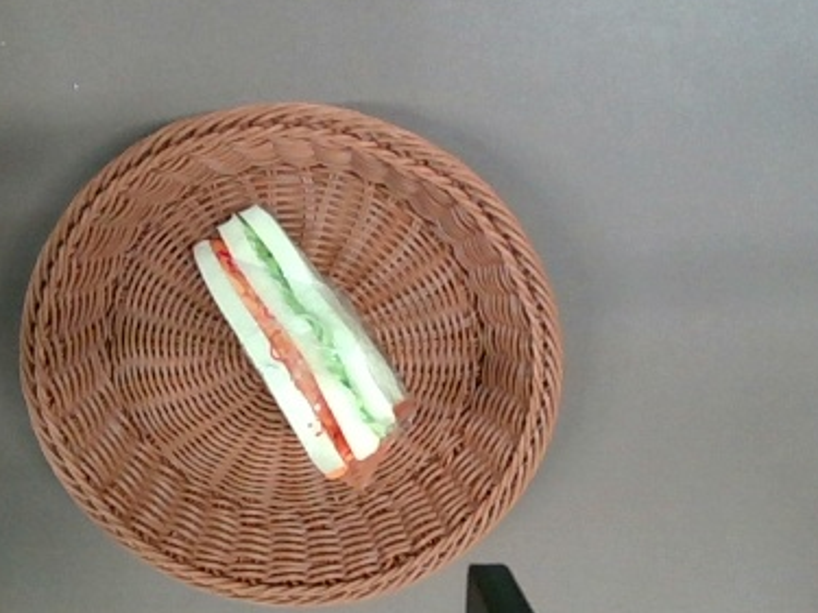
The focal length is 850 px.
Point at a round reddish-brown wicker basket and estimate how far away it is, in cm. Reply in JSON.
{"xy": [162, 433], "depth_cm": 51.2}
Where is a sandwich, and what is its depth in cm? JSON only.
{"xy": [328, 374], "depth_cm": 39.6}
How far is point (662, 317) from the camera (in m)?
0.50
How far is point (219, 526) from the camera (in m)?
0.52
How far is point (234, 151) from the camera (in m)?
0.44
